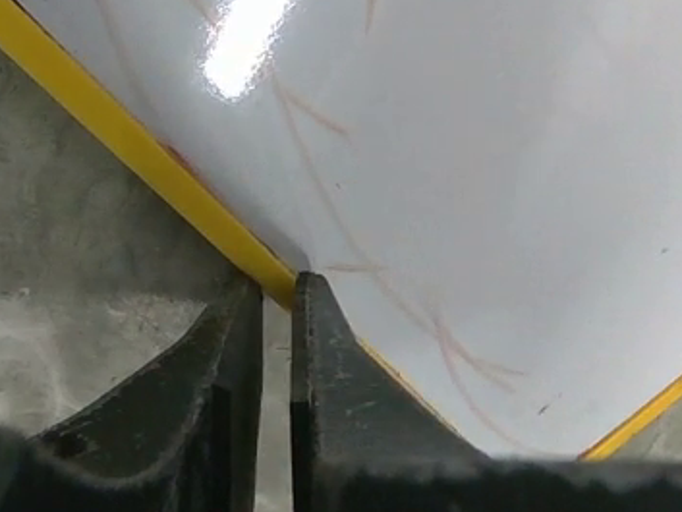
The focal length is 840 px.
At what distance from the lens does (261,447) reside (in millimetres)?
91

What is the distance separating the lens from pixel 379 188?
151 millimetres

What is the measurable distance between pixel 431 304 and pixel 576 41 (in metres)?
0.058

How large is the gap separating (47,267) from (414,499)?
114 mm

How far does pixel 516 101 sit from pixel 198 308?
0.069 metres

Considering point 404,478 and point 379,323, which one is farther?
point 379,323

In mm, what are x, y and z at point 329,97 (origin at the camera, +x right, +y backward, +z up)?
(-2, -137, 26)

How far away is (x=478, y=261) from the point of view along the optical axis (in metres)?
0.170

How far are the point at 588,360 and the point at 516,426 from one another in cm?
2.3

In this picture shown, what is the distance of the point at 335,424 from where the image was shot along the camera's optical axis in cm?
8.3

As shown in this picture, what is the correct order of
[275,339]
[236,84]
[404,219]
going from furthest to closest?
[404,219]
[236,84]
[275,339]

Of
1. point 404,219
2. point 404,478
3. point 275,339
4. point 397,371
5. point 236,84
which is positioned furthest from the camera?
point 397,371

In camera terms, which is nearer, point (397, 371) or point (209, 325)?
point (209, 325)

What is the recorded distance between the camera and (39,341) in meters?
0.143

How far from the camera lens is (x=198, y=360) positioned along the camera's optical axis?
10.1 cm

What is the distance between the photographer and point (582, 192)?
6.73 inches

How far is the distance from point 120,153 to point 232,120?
0.019 metres

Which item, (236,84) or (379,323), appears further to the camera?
(379,323)

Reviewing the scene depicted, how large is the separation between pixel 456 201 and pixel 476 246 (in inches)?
0.50

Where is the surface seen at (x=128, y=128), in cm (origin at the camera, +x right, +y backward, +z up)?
(-3.2, -12.2, 1.9)

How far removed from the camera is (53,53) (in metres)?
0.116

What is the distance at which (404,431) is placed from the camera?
0.266 ft

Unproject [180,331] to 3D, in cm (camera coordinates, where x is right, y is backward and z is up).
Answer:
(-2.9, -15.3, -1.4)
